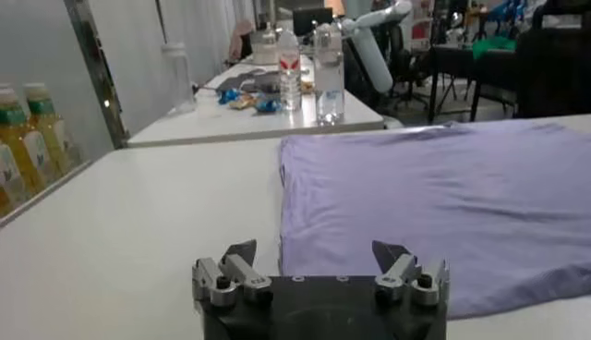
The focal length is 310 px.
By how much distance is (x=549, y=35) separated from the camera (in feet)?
3.99

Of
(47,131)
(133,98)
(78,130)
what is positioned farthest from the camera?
(133,98)

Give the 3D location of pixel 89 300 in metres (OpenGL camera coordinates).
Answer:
(-0.184, -0.112, -0.268)

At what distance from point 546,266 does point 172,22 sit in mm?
3460

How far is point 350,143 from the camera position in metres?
0.57

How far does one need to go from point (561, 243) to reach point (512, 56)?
2.21 m

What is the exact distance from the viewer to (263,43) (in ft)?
6.88

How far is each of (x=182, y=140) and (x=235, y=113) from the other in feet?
0.73

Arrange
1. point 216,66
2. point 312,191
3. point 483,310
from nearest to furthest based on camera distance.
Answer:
1. point 483,310
2. point 312,191
3. point 216,66

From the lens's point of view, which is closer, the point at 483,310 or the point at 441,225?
the point at 483,310

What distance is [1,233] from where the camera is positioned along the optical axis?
0.38 meters

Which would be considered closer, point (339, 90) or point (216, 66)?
point (339, 90)

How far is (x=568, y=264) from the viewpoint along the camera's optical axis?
256mm

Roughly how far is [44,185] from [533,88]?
5.858 ft

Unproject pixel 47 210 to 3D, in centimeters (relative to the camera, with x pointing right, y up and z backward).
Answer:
(-34.6, -4.9, -42.0)

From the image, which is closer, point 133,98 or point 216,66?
point 133,98

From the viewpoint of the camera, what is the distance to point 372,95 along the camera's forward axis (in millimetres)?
2360

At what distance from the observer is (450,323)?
0.22m

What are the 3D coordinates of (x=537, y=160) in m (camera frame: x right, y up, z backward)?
(0.361, 0.022, -0.450)

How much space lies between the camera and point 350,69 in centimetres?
265.3

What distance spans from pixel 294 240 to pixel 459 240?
0.545 feet

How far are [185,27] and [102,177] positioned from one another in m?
3.38

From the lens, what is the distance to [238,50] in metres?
4.51
